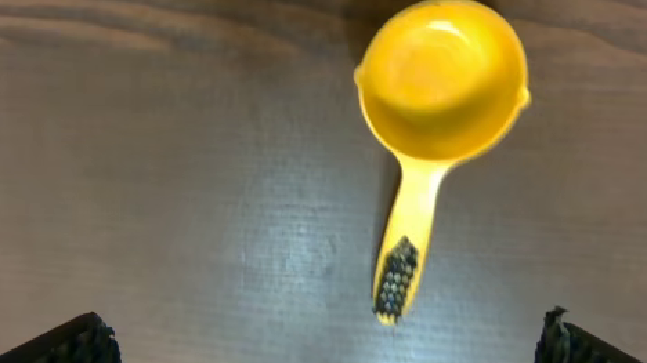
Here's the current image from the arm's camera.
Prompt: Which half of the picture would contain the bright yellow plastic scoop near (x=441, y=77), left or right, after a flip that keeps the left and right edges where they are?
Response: right

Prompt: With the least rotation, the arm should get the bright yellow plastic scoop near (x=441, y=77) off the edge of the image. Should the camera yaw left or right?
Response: left

